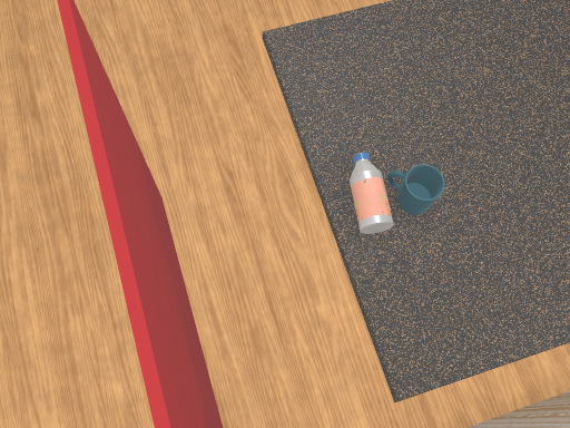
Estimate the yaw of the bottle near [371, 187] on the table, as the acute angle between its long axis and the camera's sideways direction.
Roughly 81 degrees
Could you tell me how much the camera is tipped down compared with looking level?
Roughly 70 degrees
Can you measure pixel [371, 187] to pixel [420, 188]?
Roughly 124 millimetres
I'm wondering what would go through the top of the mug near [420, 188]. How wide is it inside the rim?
Roughly 67 millimetres
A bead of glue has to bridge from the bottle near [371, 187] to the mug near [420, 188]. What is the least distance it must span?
Roughly 9 millimetres
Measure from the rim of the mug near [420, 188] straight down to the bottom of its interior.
Roughly 76 millimetres
